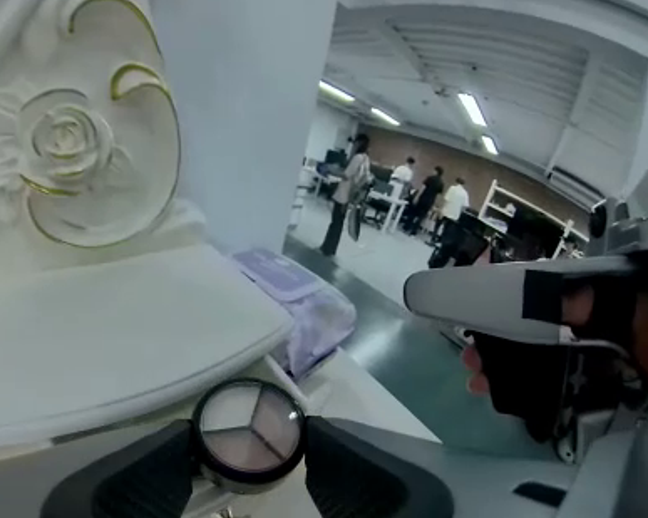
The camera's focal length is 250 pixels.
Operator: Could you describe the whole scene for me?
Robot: In the foreground, black gripper tips hold a compact with three pale sections next to white furniture decorated with a carved rose and gold trim, and a purple and white soft package lies nearby. On the right, a hand is holding a grey and black device. In the background, several people are standing in a bright room with desks, shelves and ceiling lights.
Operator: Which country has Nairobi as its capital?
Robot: Kenya
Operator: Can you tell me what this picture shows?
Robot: A gripper with black tips holds a small round makeup compact beside an ornate white piece of furniture, with people in a large room behind.
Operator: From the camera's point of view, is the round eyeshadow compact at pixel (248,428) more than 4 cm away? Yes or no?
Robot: Yes
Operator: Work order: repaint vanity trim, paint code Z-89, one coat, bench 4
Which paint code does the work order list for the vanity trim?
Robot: Z-89
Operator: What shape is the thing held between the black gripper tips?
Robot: Round
